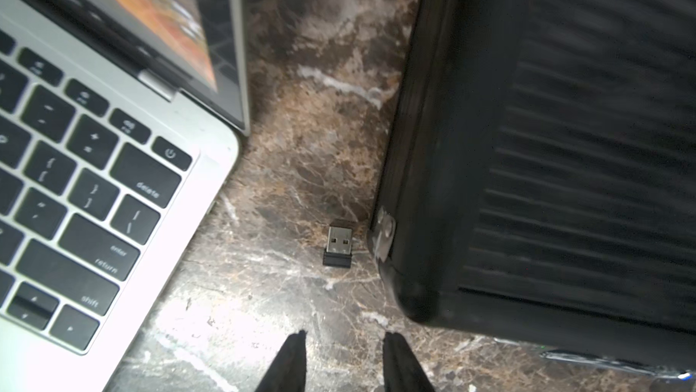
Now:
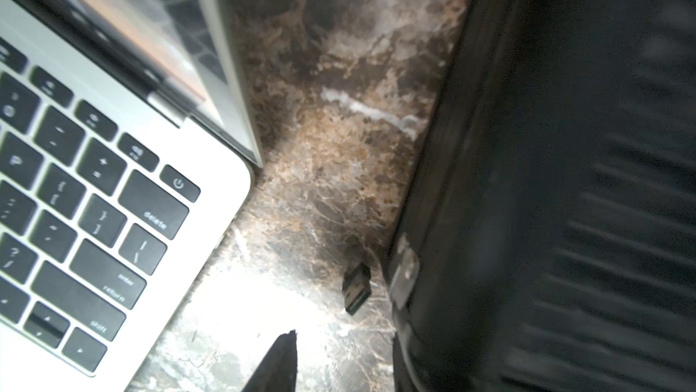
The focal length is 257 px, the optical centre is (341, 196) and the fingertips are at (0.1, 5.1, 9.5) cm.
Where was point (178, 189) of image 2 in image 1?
[170, 159]
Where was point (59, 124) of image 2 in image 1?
[48, 102]
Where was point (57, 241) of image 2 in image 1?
[45, 218]
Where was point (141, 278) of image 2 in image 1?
[134, 248]
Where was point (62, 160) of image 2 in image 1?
[51, 138]
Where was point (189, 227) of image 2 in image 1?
[182, 195]
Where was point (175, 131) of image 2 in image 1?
[166, 105]
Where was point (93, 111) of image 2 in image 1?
[84, 89]
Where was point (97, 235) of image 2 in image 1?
[88, 209]
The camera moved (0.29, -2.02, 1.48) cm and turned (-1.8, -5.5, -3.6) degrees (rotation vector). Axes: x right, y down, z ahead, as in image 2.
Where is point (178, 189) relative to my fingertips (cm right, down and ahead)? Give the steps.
Match in image 1: (170, 159)
Lens distortion: small
Without the rotation = (170, 159) rotated by (1.8, 5.5, 3.6) degrees = (205, 144)
Shift in y = 144 − 189 = -45 px
Pixels from centre = 144 − 196 = -52 px
Depth = (focal length × move down − pixels from centre × move ahead) ÷ shift = (257 × (-2.02) − (-52) × 1.48) ÷ (-45) = (-519.14 − (-76.96)) ÷ (-45) = -442.18 ÷ (-45) = 9.8 cm
Right of the camera = (x − centre x) × depth ÷ focal length = (178 − 341) × 9.8 ÷ 257 = -6.2 cm
Down from the camera = (y − centre y) × depth ÷ focal length = (189 − 196) × 9.8 ÷ 257 = -0.3 cm
Offset = (right, down, depth) − fingertips = (-6.2, -0.3, 9.8) − (0.1, 5.1, 9.5) = (-6.3, -5.4, 0.3) cm
Between the fingers? no
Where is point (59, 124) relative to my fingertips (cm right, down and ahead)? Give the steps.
Match in image 1: (48, 102)
Lens distortion: small
Without the rotation = (48, 102) rotated by (1.8, 5.5, 3.6) degrees = (102, 86)
Shift in x = 102 − 59 = 43 px
Pixels from centre = 102 − 341 = -239 px
Depth = (focal length × move right − pixels from centre × move ahead) ÷ shift = (257 × 0.29 − (-239) × 1.48) ÷ 43 = (74.53 − (-353.72)) ÷ 43 = 428.25 ÷ 43 = 10.0 cm
Right of the camera ≈ -11.0 cm
Down from the camera ≈ -2.6 cm
Offset = (right, down, depth) − fingertips = (-11.0, -2.6, 10.0) − (0.1, 5.1, 9.5) = (-11.1, -7.7, 0.5) cm
Between the fingers? no
